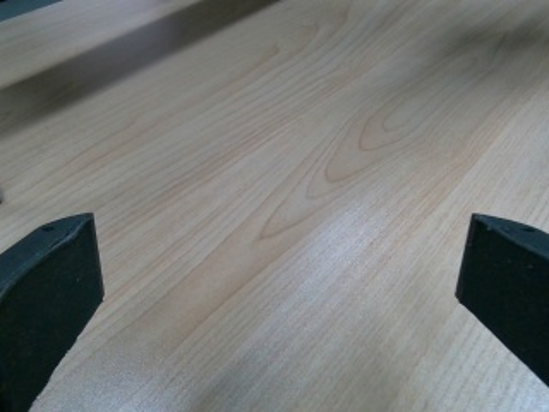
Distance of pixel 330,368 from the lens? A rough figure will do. 0.16 m
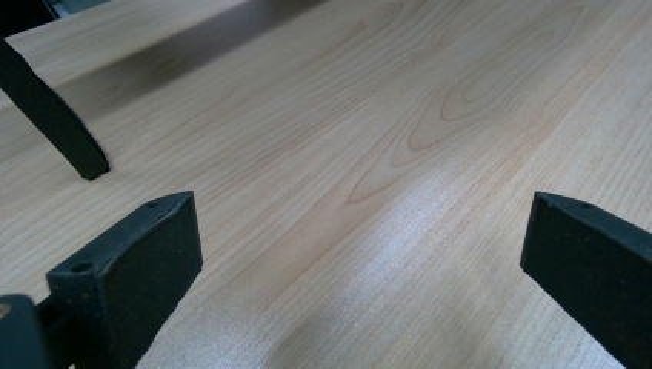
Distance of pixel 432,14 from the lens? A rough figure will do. 0.38 m
